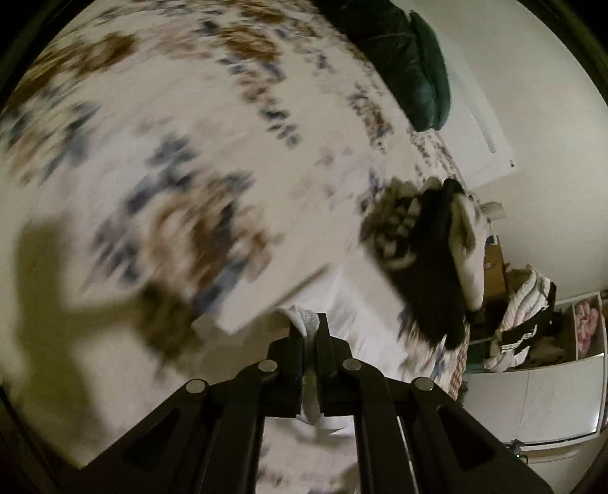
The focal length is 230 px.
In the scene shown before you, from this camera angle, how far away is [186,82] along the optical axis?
0.687ft

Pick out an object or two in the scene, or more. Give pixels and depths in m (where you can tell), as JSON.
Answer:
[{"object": "white garment", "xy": [334, 304], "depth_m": 0.296}, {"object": "bed", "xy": [182, 133], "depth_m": 0.205}, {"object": "green pillow", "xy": [414, 68]}]

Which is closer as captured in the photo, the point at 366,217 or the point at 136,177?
the point at 136,177

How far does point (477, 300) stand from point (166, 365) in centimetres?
44.7

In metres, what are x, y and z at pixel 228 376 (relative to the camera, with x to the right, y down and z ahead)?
(-0.075, 0.115, 0.198)

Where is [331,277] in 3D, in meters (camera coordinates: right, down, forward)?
(0.033, 0.025, 0.301)

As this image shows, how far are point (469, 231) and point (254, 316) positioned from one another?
333 mm

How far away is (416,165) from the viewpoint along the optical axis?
620 mm

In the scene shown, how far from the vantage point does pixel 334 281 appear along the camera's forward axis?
0.30m

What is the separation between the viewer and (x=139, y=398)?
142mm

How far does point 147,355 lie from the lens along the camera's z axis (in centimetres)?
15.6

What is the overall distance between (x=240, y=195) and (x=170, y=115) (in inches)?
5.26

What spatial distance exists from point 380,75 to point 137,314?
3.193 feet

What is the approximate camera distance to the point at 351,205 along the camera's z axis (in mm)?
358

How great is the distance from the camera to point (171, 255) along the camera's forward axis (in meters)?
0.18

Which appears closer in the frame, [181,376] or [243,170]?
[181,376]

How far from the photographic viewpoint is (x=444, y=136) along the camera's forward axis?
3.609 ft

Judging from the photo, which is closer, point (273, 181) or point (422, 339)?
point (273, 181)
